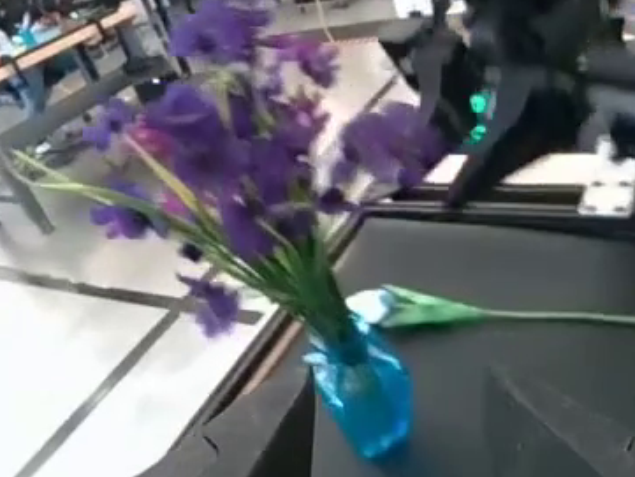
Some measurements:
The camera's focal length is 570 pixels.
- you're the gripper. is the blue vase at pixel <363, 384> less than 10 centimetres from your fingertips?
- no
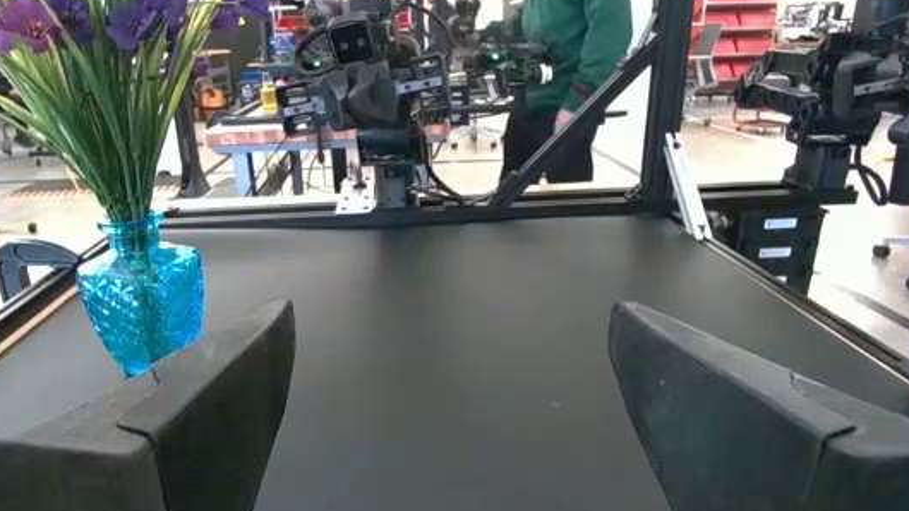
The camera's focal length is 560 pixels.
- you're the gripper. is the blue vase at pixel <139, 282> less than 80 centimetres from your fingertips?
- yes
